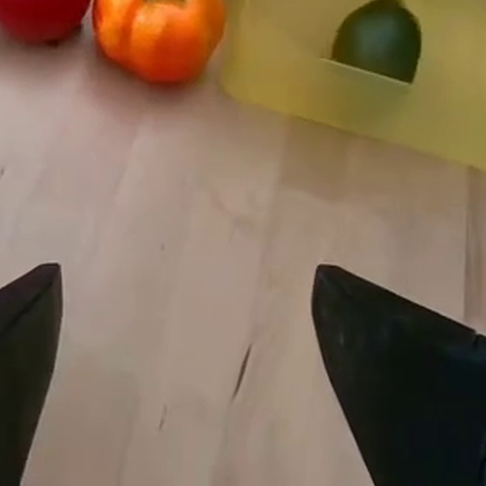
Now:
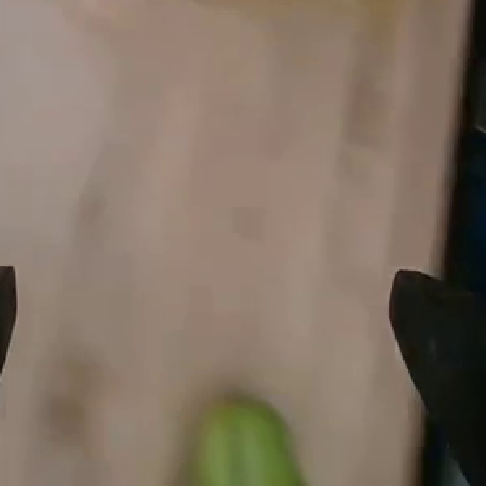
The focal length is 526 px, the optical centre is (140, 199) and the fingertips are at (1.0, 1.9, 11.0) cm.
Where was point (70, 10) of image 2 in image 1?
[223, 215]
